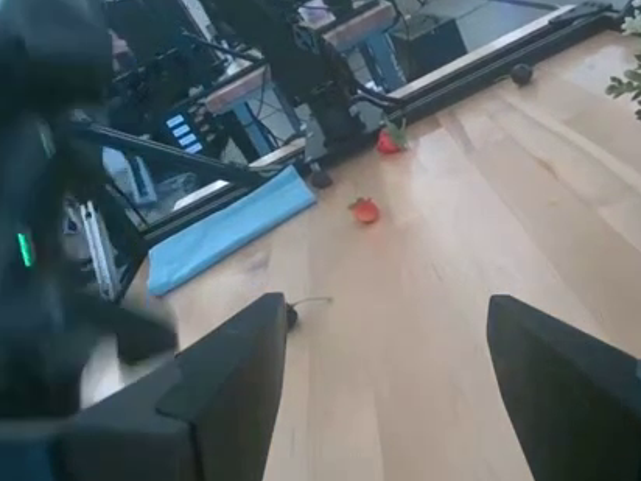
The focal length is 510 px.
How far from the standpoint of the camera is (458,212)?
0.444m

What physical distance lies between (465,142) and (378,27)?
1454mm

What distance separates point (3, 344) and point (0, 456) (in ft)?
0.571

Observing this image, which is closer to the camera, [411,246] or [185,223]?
[411,246]

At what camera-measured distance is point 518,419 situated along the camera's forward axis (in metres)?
0.090

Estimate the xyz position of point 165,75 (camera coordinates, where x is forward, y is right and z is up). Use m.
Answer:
(2.038, -0.620, 0.664)

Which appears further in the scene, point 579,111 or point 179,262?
point 179,262

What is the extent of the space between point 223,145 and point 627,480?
2.095 metres

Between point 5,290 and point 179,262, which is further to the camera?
point 179,262

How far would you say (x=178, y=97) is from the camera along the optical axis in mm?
2057

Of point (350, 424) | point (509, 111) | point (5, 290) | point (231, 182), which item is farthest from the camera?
point (231, 182)

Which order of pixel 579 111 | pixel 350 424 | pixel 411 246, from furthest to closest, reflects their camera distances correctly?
pixel 579 111
pixel 411 246
pixel 350 424

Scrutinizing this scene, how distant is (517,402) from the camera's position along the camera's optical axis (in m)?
0.091

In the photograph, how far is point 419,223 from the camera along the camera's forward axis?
460 millimetres

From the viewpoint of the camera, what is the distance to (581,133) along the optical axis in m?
0.448

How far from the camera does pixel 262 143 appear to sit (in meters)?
2.043

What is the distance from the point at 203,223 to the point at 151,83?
60.77 inches

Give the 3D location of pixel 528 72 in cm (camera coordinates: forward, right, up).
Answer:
(60.5, 25.8, 20.8)

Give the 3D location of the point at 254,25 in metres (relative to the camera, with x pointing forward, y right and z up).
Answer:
(0.559, -0.073, 0.239)

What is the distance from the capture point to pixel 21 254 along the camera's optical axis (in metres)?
0.200

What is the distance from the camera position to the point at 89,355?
19.6cm

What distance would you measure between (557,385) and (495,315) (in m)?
0.028

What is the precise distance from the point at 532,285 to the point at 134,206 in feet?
1.983
